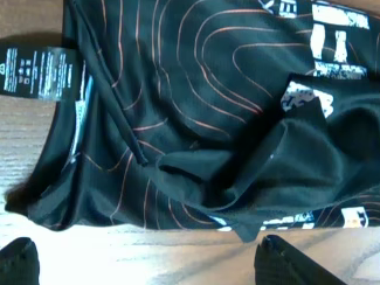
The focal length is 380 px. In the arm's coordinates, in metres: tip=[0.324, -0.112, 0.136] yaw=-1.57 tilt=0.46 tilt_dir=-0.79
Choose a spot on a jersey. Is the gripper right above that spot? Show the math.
Jersey: pixel (239, 110)
Spot straight below the gripper: (67, 146)
Offset right in the picture ≈ 0.109 m
Offset up in the picture ≈ 0.021 m
Picture right, in the arm's axes = (cos(yaw), sin(yaw)) = (cos(-1.57), sin(-1.57)) = (0.001, -1.000)
Picture up, in the arm's axes = (-sin(yaw), cos(yaw)) = (1.000, 0.001)
Move = offset right * picture right + offset up * picture up = 0.109 * (0.001, -1.000) + 0.021 * (1.000, 0.001) = (0.021, -0.109) m
Target = tip + move = (0.324, -0.112) + (0.021, -0.109) = (0.345, -0.221) m
Length of the move = sqrt(0.021^2 + (-0.109)^2) = 0.111 m
Lined up (within 0.02 m)? 0.111 >= 0.02, so no
